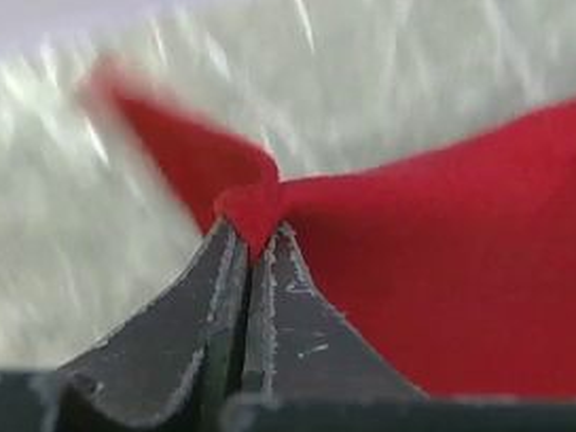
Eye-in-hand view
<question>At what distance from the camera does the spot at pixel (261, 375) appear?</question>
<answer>8.2 centimeters.</answer>
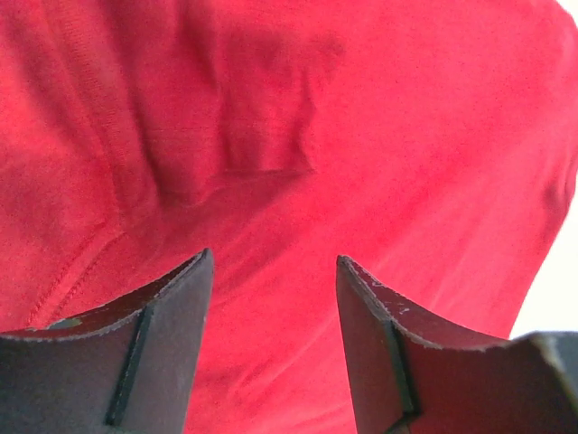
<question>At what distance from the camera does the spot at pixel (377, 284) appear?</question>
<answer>10.9 centimeters.</answer>
